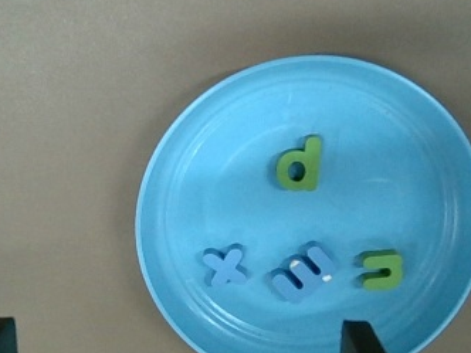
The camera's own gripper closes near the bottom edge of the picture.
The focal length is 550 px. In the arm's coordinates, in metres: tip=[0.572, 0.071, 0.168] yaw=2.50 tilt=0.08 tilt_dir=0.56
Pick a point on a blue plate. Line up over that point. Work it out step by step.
Blue plate: pixel (314, 193)
Where the gripper would land: (204, 200)
Offset right in the picture ~ 0.066 m
Offset up in the picture ~ 0.003 m
Picture right, in the arm's axes = (cos(yaw), sin(yaw)) = (cos(2.50), sin(2.50)) = (-0.801, 0.598)
Picture up, in the arm's axes = (-sin(yaw), cos(yaw)) = (-0.598, -0.801)
Move = offset right * picture right + offset up * picture up = 0.066 * (-0.801, 0.598) + 0.003 * (-0.598, -0.801) = (-0.055, 0.037) m
Goal = tip + move = (0.572, 0.071) + (-0.055, 0.037) = (0.517, 0.108) m
Length of the move = sqrt((-0.055)**2 + 0.037**2) = 0.066 m
Lined up already (within 0.02 m)? 0.066 >= 0.02, so no
